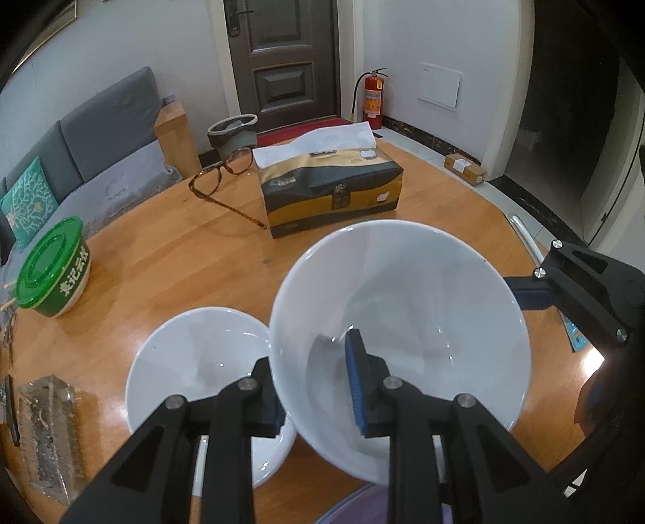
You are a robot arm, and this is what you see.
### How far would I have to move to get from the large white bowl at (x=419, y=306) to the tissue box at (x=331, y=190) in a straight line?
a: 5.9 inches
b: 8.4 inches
a: 5.9 inches

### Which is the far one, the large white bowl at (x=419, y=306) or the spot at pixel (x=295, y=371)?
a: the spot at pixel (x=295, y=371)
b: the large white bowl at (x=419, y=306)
b: the large white bowl at (x=419, y=306)

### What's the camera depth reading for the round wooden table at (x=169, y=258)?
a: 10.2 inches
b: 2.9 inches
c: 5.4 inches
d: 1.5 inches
a: 10.2 inches

